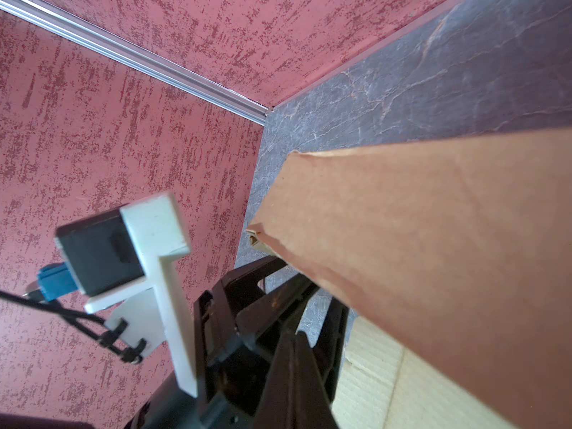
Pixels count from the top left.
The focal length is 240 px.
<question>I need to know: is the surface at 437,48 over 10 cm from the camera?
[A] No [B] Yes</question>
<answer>[B] Yes</answer>
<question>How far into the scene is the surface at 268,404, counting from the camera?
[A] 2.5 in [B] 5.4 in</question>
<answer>[A] 2.5 in</answer>
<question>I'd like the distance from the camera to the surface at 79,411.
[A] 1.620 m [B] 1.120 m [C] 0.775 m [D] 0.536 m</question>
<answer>[D] 0.536 m</answer>
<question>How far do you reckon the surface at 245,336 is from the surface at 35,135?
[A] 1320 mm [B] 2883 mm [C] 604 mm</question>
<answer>[C] 604 mm</answer>
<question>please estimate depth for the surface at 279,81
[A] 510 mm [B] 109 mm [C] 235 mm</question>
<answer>[A] 510 mm</answer>
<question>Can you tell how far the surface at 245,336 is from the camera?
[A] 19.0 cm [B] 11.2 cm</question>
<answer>[B] 11.2 cm</answer>
